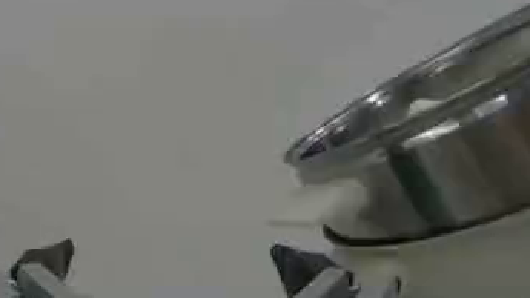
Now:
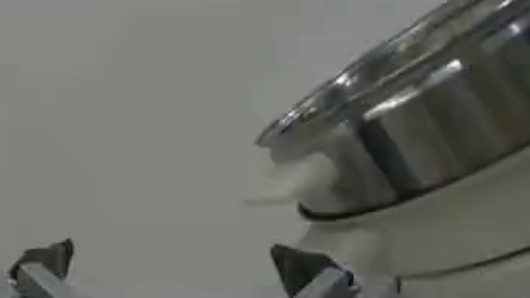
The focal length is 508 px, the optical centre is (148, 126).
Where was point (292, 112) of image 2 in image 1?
[321, 130]
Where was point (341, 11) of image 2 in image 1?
[378, 24]
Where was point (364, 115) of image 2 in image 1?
[399, 144]
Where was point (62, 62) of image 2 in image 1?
[91, 62]
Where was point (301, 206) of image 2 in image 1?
[327, 229]
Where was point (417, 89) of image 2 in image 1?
[457, 122]
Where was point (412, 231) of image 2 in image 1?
[442, 265]
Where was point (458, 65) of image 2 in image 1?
[504, 100]
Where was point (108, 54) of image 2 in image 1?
[138, 56]
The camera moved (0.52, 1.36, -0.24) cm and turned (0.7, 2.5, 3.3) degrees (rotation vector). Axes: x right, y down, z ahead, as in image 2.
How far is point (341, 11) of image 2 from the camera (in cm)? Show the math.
In image 1: (378, 24)
Lens distortion: small
With the camera's turn undone = (378, 24) rotated by (-0.7, -2.5, -3.3) degrees = (345, 20)
Parallax in y = 20 - 11 = 9 px, too small to triangulate
Estimated depth: about 71.2 cm
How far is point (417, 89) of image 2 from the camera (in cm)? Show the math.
In image 1: (457, 122)
Lens distortion: small
With the camera's turn undone = (457, 122) rotated by (-0.7, -2.5, -3.3) degrees = (427, 112)
Parallax in y = 112 - 89 = 23 px
Pixels from centre = 112 - 126 = -14 px
Depth = (focal length * move down - pixels from centre * move ahead) / parallax = (508 * 1.36 - (-14) * (-0.24)) / 23 = (690.88 - 3.36) / 23 = 687.52 / 23 = 29.9 cm
